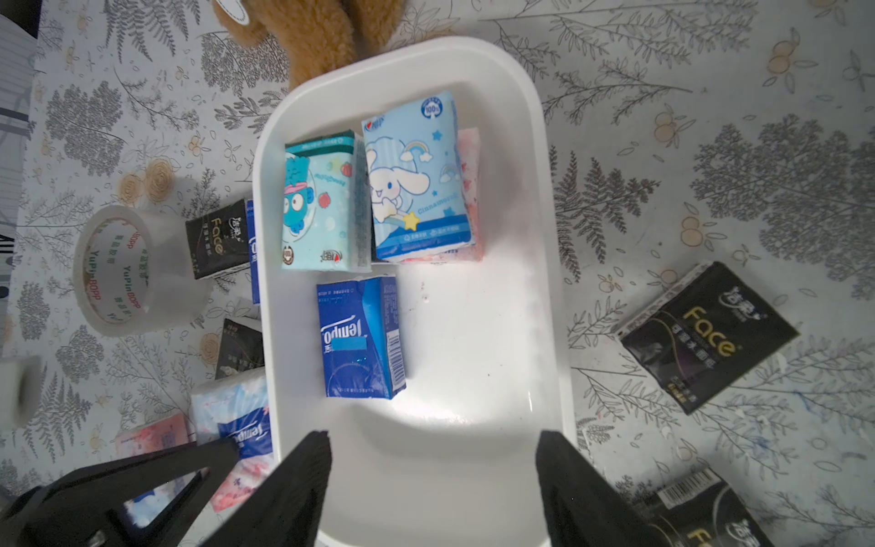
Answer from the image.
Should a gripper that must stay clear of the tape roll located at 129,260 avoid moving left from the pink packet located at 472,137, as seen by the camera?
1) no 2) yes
2) yes
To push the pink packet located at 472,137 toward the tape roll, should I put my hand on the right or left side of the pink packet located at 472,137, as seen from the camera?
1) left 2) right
2) right
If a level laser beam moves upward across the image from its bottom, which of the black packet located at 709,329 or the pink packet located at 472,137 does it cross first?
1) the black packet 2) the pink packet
1) the black packet
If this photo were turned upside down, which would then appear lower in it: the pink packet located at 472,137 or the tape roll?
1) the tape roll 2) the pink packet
2) the pink packet
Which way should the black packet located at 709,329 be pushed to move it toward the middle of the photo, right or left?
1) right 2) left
2) left
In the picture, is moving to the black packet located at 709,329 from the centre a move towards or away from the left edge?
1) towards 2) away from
2) away from
